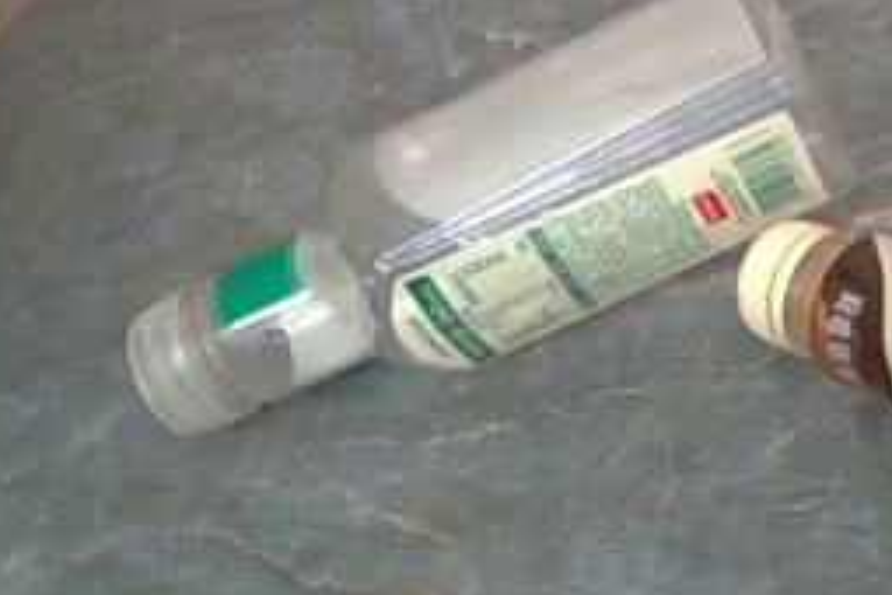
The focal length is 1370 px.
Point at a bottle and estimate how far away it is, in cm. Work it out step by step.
Position in the image: (620, 159)
Edge pixels: (141, 394), (807, 67)
Apparent size = √((807 - 141)² + (394 - 67)²) = 742 px
Actual size ≈ 20.3 cm
Distance = focal length × actual size / apparent size = 1370 × 20.3 / 742 = 37.5 cm
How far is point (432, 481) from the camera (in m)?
0.37
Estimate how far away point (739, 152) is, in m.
0.34
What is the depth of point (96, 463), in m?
0.41
